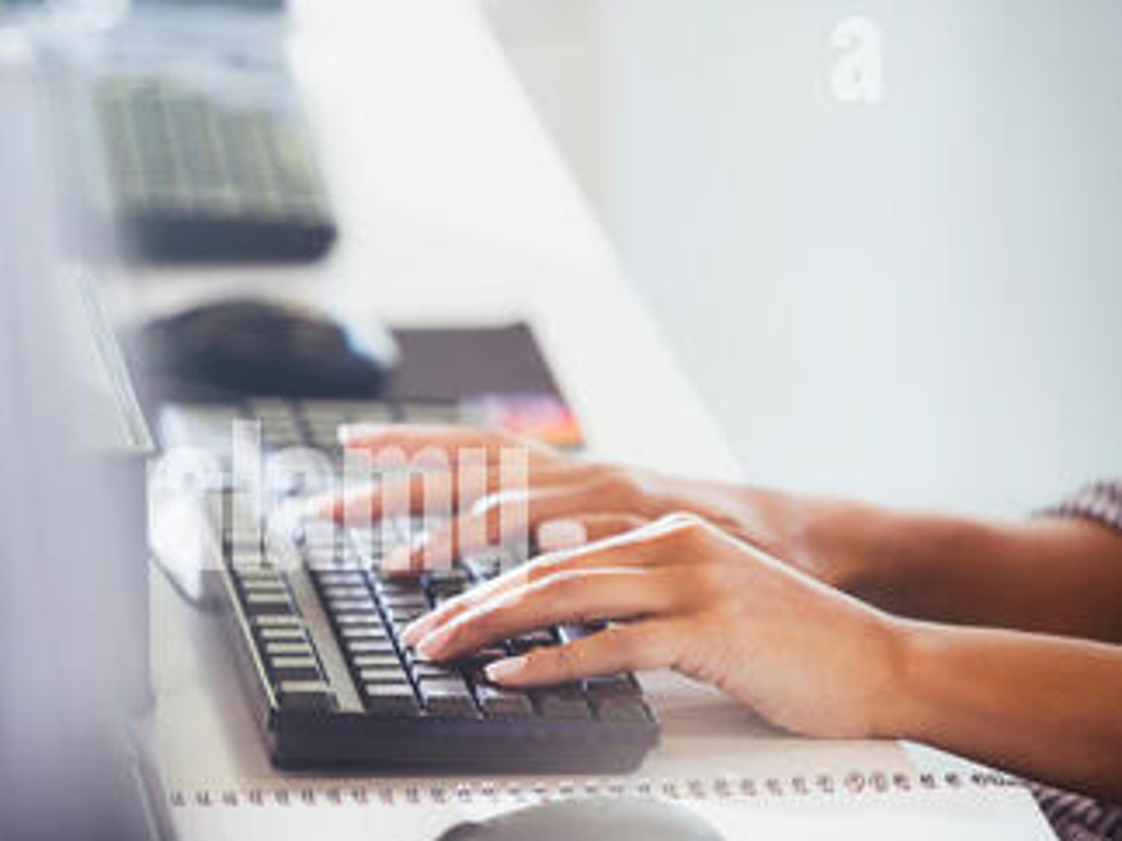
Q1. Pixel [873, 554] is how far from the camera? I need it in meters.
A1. Pixel [873, 554] sits about 1.344 m away.

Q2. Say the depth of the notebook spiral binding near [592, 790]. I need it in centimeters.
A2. 112.7 cm or so.

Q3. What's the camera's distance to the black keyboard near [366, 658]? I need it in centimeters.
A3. I'd estimate 115.2 cm.

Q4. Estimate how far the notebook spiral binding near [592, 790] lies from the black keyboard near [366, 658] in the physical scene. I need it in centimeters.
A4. My estimate is 9.7 cm.

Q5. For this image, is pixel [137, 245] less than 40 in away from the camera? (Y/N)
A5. N

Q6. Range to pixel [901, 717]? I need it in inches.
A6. Roughly 46.5 in.

